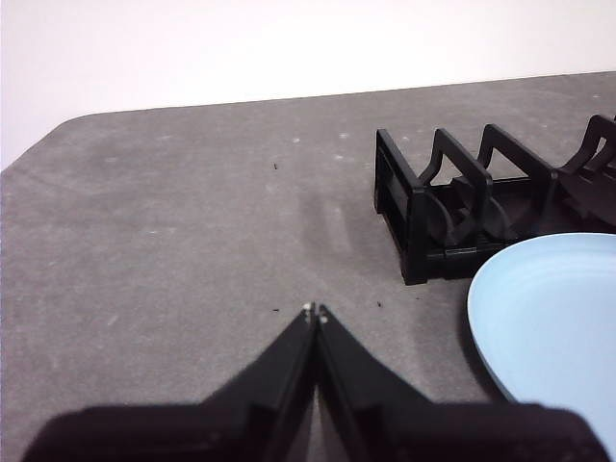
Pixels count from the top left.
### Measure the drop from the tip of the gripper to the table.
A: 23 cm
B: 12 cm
B

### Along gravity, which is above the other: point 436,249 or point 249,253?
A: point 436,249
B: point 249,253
A

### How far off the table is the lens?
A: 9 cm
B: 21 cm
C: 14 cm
B

